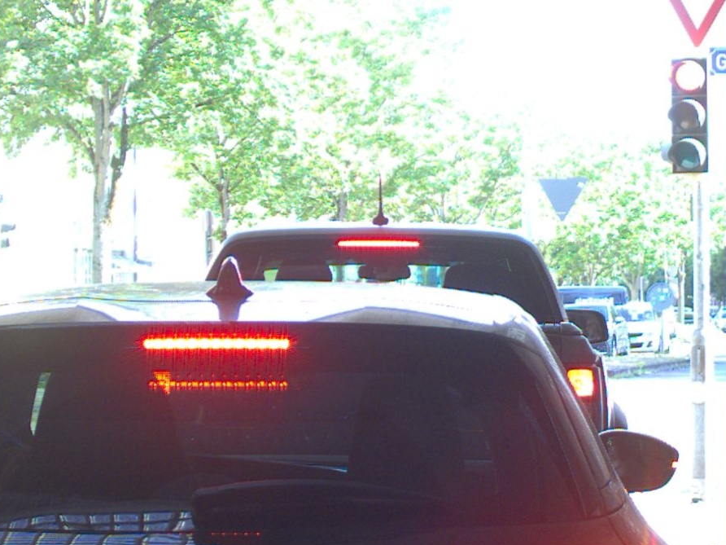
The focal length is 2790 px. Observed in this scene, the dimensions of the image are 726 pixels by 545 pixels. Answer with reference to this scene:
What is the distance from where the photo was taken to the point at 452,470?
14.8ft

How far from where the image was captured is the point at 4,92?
57.3m

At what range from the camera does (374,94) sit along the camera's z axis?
68793 millimetres

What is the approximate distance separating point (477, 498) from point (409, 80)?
75.7 metres

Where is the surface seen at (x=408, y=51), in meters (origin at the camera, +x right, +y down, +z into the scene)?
(1.27, -6.11, 78.10)

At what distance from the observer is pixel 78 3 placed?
60.7m

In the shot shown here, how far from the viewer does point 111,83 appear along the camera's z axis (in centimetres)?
5851

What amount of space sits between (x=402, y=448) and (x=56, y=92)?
165 ft

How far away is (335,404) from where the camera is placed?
4750 millimetres

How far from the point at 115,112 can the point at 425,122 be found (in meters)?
20.1

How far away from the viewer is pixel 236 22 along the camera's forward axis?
187 feet

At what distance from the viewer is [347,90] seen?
67.0 m

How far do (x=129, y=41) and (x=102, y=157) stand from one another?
13436 mm

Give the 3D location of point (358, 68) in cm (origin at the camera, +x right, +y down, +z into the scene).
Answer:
(-10, -479, 6626)

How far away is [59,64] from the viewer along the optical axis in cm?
5438

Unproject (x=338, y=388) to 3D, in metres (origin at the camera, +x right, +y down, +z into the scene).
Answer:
(-0.04, 0.20, 4.76)
